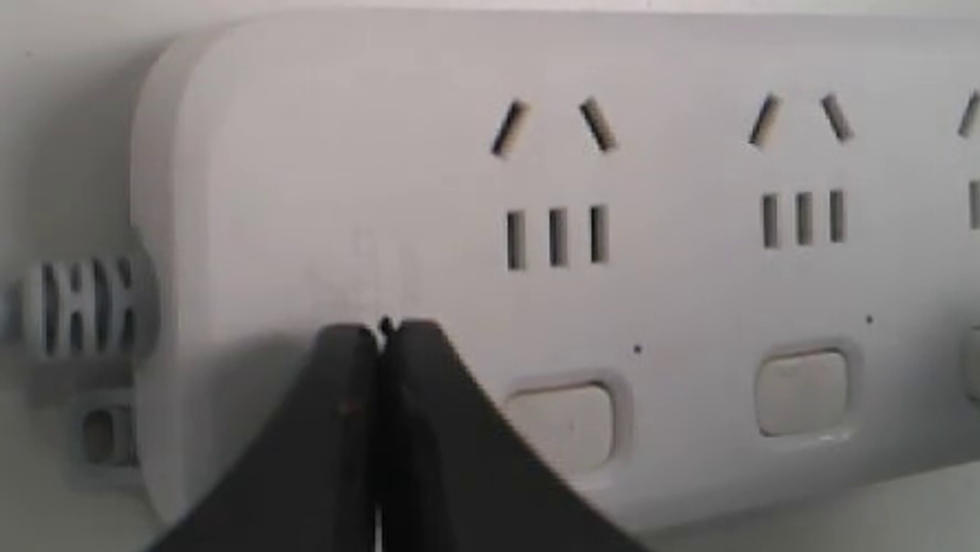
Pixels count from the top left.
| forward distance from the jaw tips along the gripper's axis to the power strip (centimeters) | 3.8 |
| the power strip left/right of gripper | right |
